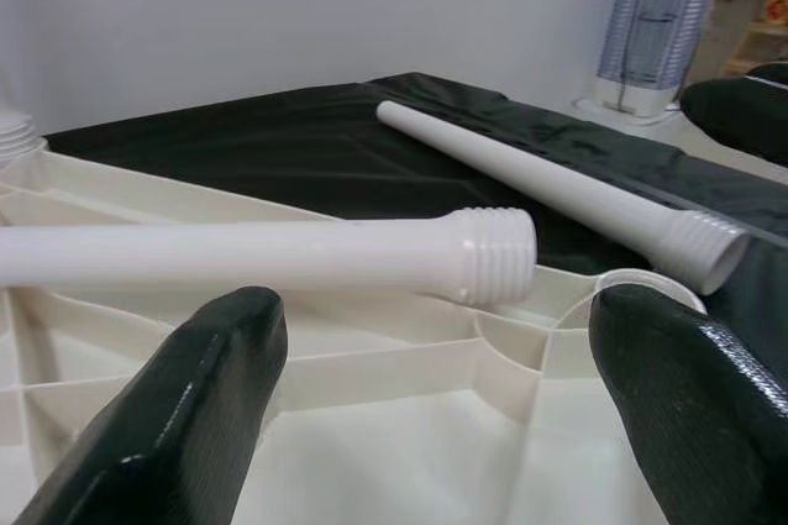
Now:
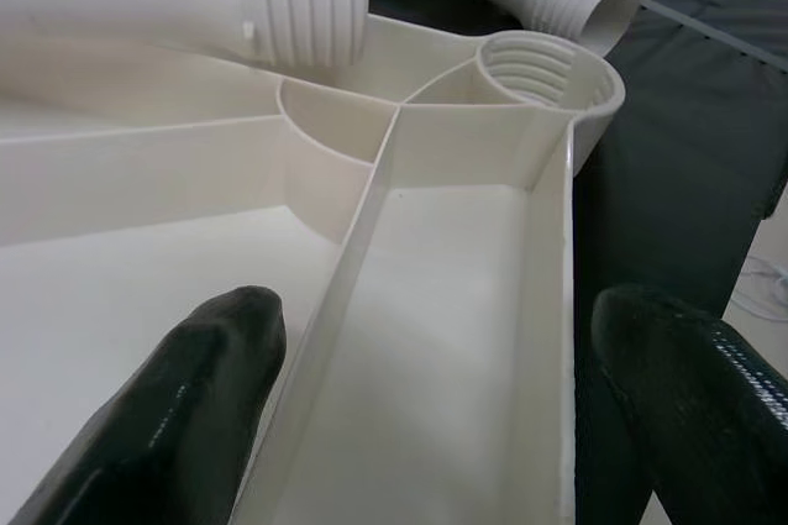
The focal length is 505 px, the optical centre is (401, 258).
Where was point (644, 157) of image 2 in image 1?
hidden
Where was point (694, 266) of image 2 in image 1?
out of view
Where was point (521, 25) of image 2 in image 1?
[632, 255]
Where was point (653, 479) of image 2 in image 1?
on the gripper
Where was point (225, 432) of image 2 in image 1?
on the gripper
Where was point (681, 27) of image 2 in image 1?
[772, 246]
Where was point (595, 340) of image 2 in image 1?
on the gripper
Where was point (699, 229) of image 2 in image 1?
out of view
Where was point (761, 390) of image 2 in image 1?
on the gripper
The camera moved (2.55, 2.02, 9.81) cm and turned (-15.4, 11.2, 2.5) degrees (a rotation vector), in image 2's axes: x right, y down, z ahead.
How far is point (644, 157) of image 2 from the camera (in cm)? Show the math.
Match in image 1: hidden, so can't triangulate
Depth: about 22.5 cm
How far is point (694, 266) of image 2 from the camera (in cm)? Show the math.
Match in image 1: out of view, so can't triangulate
Depth: about 18.8 cm
